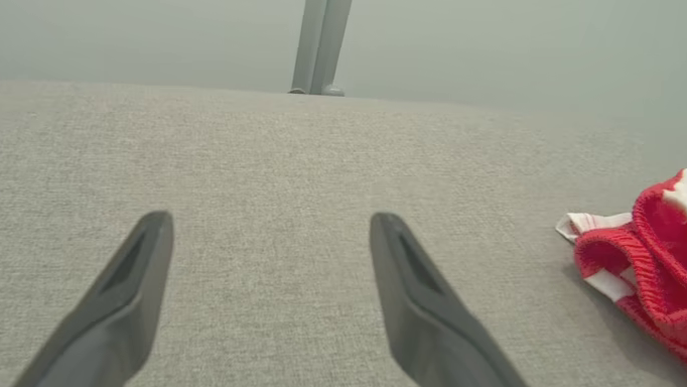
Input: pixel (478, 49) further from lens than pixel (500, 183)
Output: Yes.
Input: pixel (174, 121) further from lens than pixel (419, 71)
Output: No.
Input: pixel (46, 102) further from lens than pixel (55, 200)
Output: Yes.
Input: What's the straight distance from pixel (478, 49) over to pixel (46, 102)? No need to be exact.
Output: ~27 inches.
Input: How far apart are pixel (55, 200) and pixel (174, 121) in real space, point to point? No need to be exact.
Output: ~5 inches.
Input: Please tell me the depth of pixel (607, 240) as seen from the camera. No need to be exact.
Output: ~10 inches.
